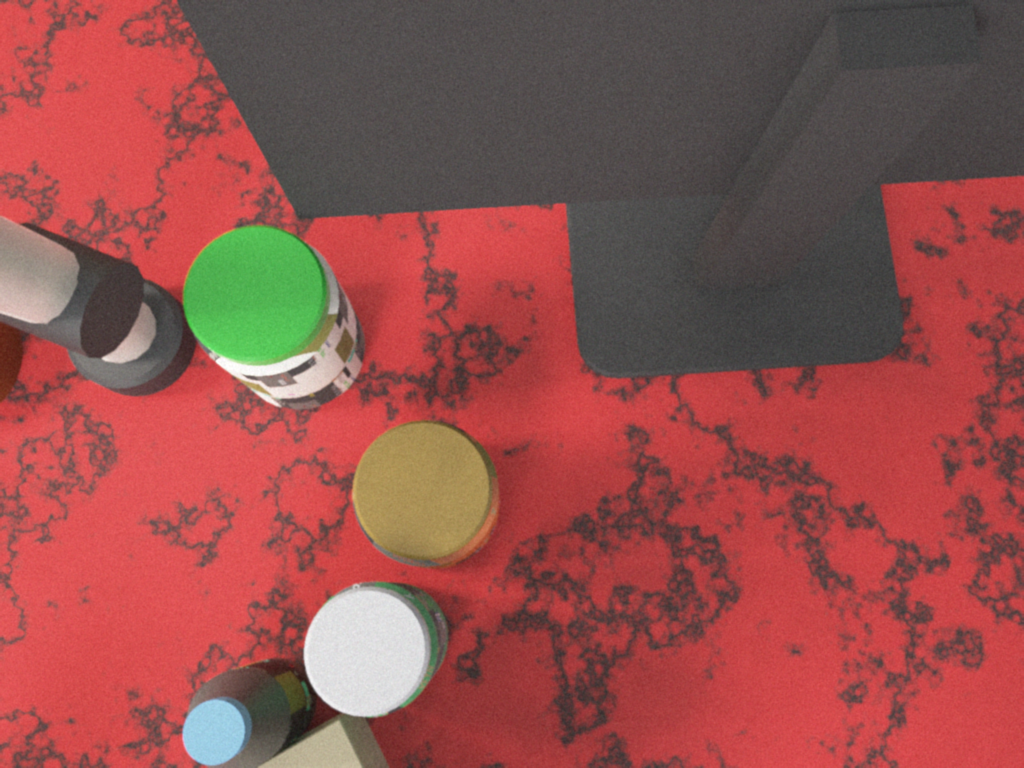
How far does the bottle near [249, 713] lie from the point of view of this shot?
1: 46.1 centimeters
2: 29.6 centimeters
1
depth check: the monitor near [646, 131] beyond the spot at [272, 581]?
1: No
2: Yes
1
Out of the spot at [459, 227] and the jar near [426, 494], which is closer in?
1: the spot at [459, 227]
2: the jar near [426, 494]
2
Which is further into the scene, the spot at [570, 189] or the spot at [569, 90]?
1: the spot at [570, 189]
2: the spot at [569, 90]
1
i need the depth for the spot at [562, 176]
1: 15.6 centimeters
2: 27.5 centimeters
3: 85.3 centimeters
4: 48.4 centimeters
4
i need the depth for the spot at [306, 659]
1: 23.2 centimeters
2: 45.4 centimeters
2
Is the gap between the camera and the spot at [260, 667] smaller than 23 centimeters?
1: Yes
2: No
2
